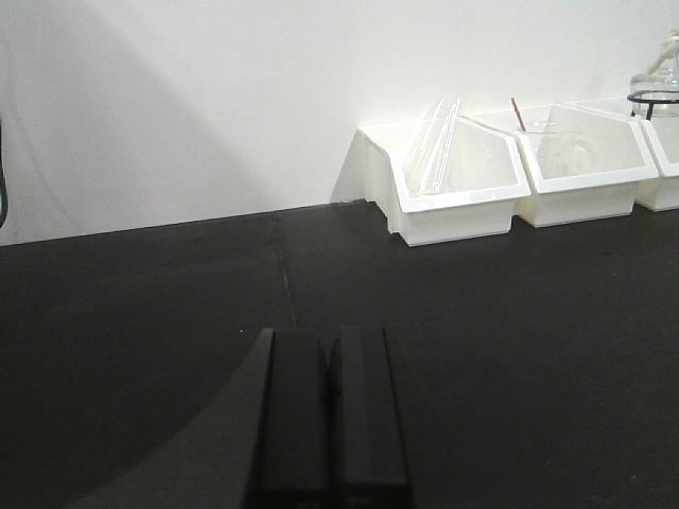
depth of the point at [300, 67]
Roughly 74.5 cm
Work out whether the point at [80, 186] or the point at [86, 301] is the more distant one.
The point at [80, 186]
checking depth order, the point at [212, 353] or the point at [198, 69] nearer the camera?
The point at [212, 353]
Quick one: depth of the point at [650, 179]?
Roughly 62.9 cm
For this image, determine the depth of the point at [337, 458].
Roughly 7.6 cm
